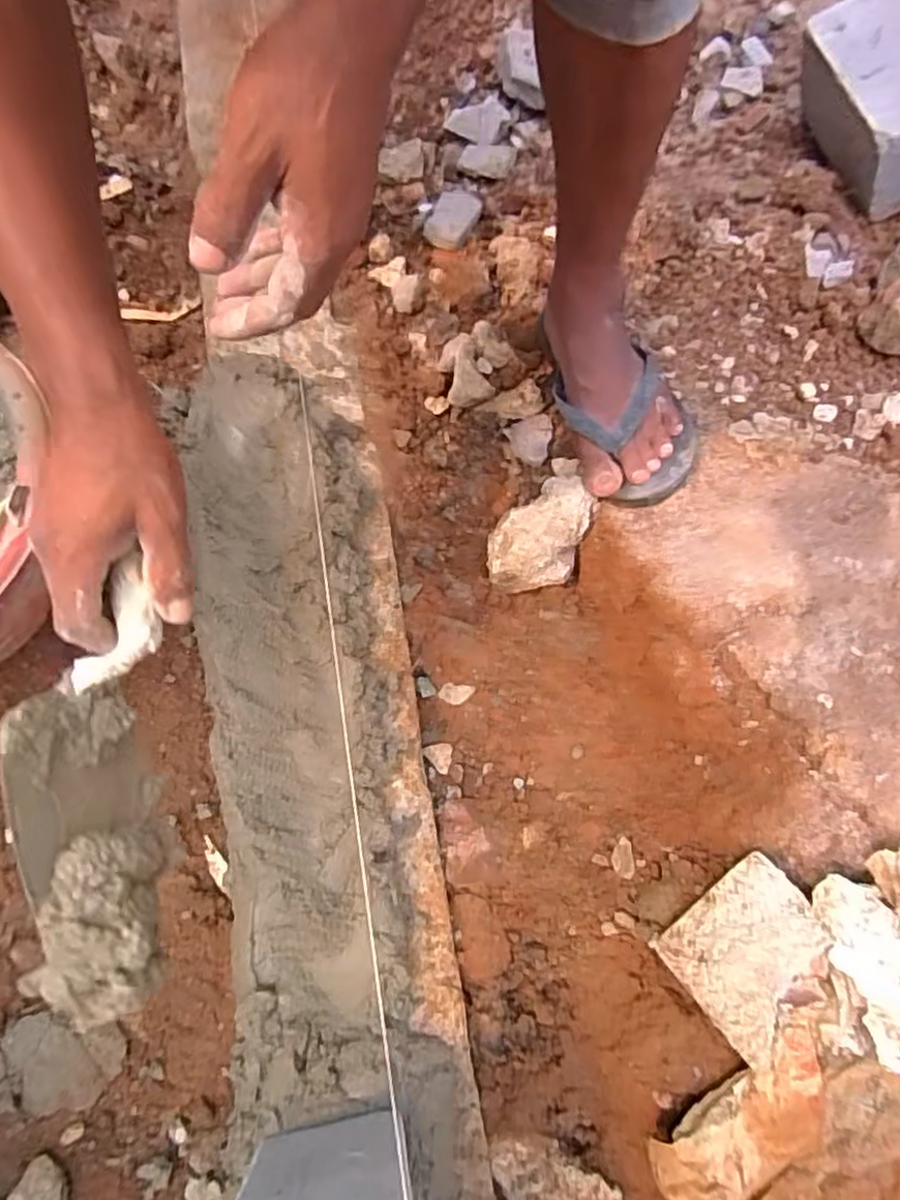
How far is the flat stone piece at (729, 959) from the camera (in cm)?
47.0
